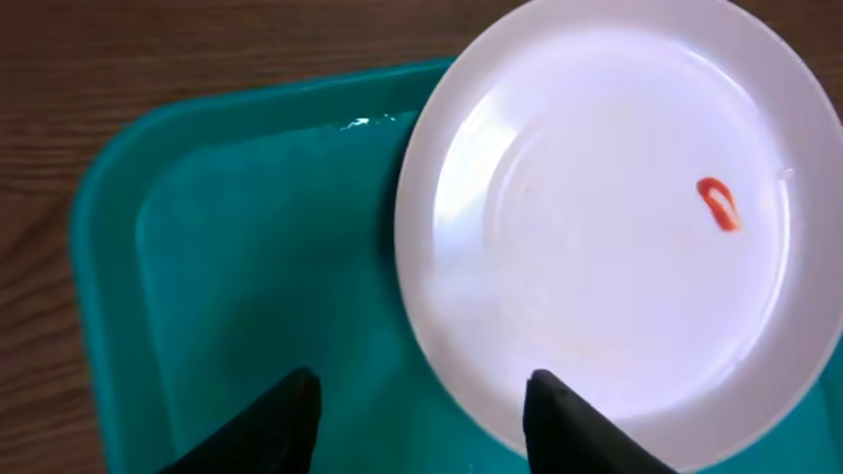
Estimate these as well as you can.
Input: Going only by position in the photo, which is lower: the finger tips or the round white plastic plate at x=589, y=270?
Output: the finger tips
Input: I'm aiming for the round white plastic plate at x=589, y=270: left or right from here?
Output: right
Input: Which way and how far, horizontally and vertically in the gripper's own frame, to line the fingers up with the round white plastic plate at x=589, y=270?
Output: 7.3 centimetres to the right, then 2.2 centimetres down
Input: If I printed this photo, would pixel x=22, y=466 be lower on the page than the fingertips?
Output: yes
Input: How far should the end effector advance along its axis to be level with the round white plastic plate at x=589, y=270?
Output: approx. 9.1 centimetres
